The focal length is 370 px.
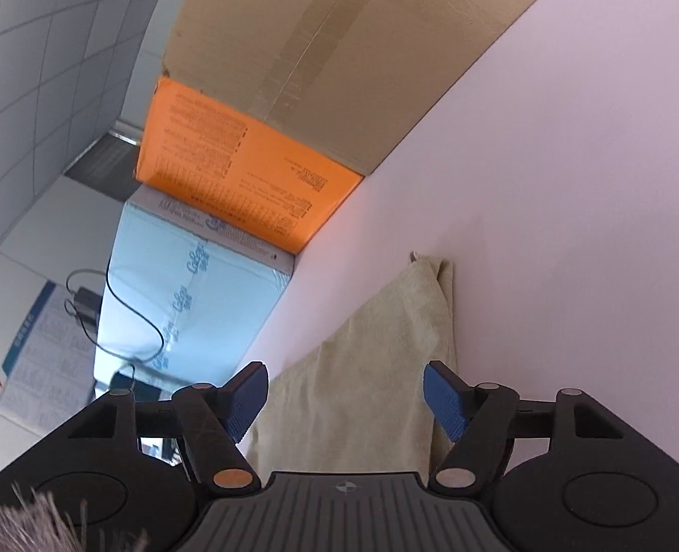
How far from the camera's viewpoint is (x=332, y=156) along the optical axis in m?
0.43

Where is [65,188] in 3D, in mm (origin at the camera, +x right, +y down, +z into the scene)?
(-2787, -892, 3033)

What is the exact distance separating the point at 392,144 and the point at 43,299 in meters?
3.14

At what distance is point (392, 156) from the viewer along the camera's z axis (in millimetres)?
407

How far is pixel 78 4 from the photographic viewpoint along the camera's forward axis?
1.72 metres

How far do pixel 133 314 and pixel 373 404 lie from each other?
52.6cm

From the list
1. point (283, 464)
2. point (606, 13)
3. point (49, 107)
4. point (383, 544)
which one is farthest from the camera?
point (49, 107)

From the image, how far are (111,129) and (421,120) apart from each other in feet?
15.89

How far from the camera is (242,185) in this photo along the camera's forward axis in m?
0.50

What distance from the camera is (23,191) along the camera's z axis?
2.39 m

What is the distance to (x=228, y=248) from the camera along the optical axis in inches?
21.32

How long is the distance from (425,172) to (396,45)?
0.13 meters

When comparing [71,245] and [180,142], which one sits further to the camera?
[71,245]

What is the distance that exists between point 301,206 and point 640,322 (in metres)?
0.46

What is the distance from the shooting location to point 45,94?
205.8 centimetres

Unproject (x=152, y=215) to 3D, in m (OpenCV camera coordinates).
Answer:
(-0.271, -0.088, 0.497)

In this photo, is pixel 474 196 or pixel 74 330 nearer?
pixel 474 196

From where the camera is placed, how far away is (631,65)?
0.14 meters

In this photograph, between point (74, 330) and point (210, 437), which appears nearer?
point (210, 437)

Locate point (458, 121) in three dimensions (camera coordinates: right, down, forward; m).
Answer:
(0.104, -0.135, 0.301)

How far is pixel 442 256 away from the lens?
0.817 feet

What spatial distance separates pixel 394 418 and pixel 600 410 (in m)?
0.15

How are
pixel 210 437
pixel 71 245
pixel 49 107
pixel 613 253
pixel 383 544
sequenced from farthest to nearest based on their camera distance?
pixel 71 245
pixel 49 107
pixel 613 253
pixel 210 437
pixel 383 544
